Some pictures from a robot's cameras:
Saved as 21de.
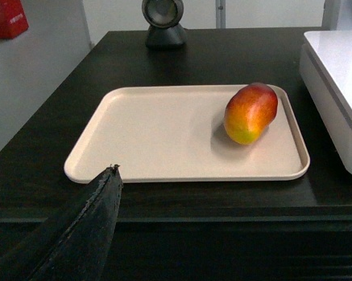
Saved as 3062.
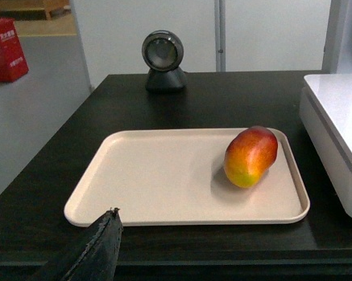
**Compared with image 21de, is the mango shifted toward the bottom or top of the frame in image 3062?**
bottom

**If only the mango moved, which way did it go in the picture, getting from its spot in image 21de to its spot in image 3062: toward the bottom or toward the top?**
toward the bottom

